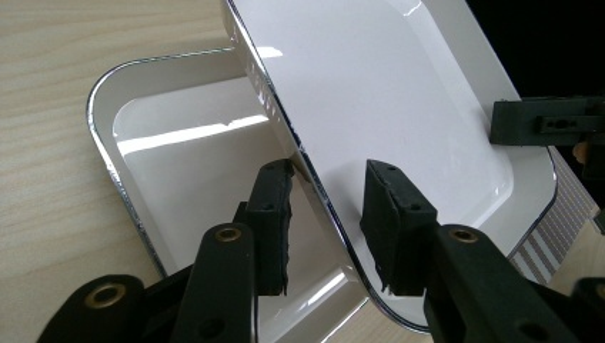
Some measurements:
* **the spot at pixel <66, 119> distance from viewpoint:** 14 cm
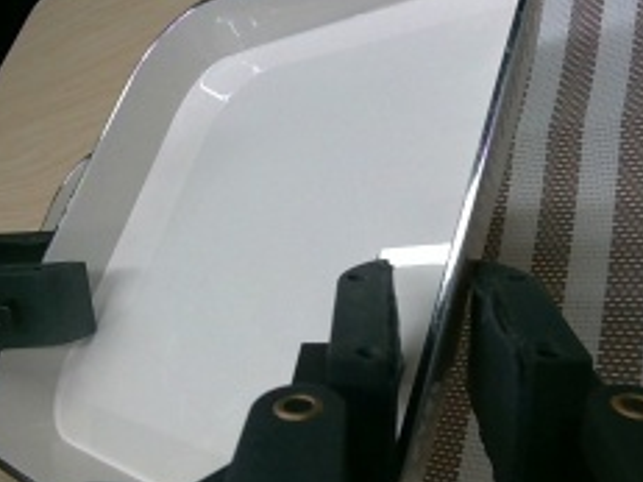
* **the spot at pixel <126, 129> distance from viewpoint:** 21 cm
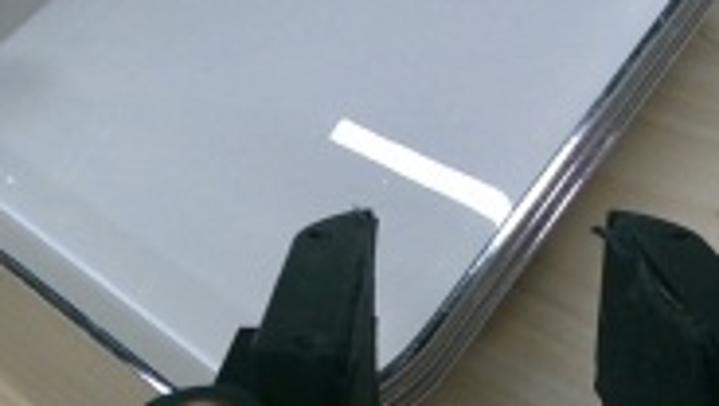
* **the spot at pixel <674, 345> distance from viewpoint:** 7 cm
